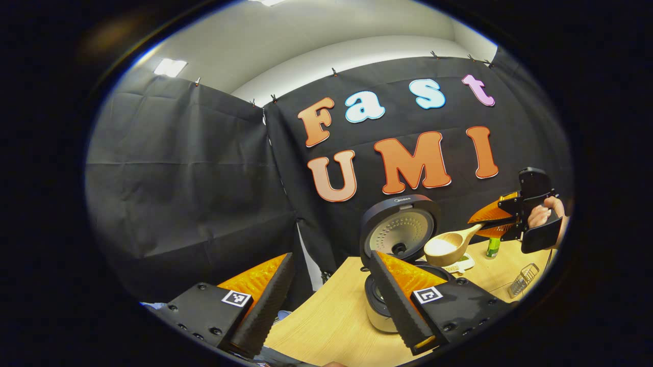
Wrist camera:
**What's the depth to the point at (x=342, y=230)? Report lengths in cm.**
Its depth is about 101.6 centimetres.

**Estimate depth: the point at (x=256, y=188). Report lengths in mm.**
Around 945 millimetres.

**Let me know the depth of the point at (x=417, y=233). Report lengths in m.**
It's about 0.383 metres away.

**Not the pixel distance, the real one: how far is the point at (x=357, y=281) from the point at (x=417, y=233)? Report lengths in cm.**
Looks like 40.2 centimetres.

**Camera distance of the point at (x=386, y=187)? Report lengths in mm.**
I'd estimate 809 millimetres.

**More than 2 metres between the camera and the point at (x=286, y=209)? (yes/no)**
No

